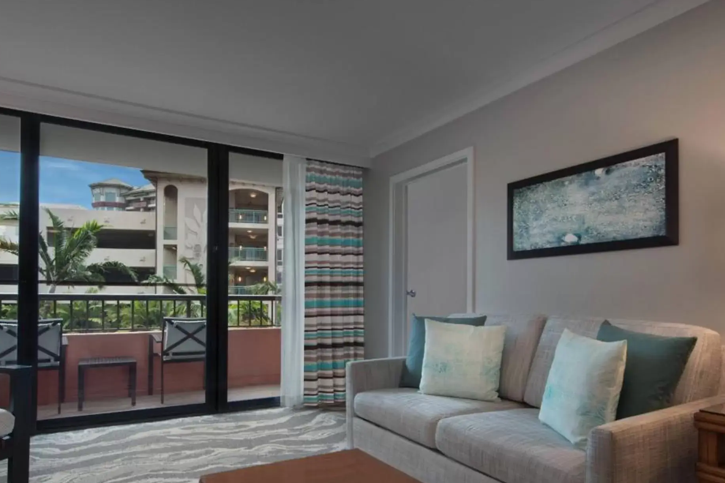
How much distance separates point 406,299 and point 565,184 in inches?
72.7

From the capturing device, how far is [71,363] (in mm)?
4000

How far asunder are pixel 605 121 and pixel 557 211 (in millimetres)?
530

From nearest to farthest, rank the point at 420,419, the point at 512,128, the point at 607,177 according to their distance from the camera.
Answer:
the point at 420,419, the point at 607,177, the point at 512,128

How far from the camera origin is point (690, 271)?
2.23m

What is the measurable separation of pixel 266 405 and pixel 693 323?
10.9 ft

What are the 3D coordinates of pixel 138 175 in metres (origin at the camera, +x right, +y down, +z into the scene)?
(-2.00, -0.56, 4.29)

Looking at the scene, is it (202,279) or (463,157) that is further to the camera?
(202,279)

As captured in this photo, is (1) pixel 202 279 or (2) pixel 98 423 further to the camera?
(1) pixel 202 279

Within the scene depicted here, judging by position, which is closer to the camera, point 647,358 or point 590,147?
point 647,358

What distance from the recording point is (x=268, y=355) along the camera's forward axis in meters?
5.02

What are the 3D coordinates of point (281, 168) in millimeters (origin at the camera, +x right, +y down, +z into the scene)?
(-775, -668, 4647)

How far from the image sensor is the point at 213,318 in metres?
3.94

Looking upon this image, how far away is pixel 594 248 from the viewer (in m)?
2.64

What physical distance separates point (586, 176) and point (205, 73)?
7.82 feet

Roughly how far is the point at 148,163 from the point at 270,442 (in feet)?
8.87

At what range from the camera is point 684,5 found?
234cm

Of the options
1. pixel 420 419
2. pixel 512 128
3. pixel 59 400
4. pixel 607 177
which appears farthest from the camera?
pixel 59 400

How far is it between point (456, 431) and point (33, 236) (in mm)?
3148

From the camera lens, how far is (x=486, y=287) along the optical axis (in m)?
3.33

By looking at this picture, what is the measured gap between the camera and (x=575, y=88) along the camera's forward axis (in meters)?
2.85

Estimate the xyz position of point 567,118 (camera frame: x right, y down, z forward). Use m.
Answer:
(1.18, -0.69, 2.88)

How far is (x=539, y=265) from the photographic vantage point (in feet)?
9.72
